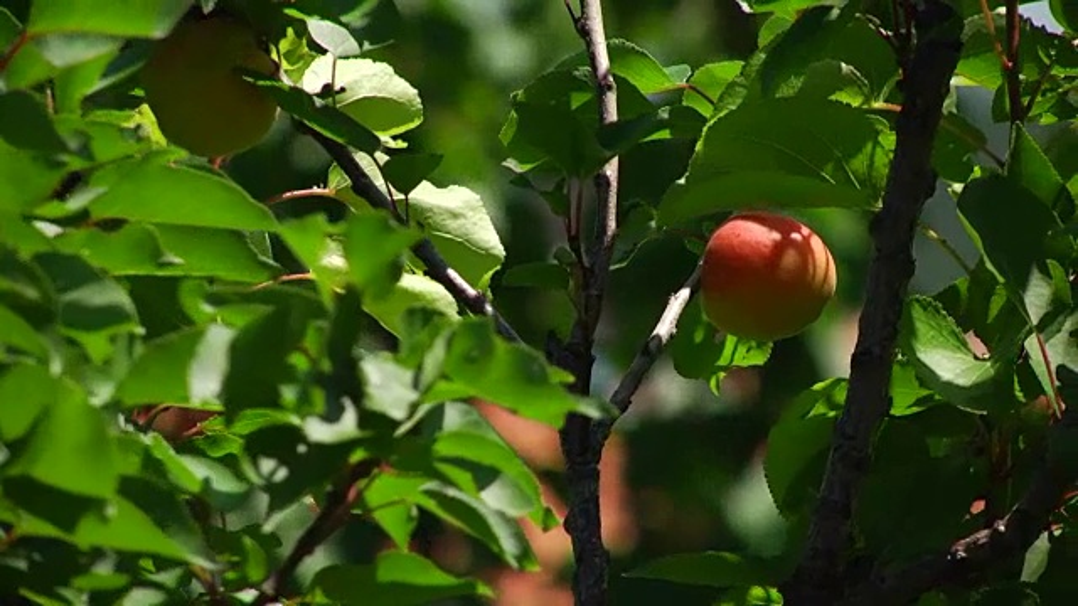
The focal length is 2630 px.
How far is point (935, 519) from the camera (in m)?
0.910
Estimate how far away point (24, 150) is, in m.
0.707
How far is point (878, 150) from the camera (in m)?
0.907
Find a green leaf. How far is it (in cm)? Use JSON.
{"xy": [784, 160], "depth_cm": 90.8}
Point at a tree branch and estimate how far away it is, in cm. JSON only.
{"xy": [421, 246], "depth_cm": 92.0}
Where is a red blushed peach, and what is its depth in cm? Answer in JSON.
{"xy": [765, 276], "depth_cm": 96.3}
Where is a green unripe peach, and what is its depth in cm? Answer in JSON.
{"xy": [209, 86], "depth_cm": 89.1}
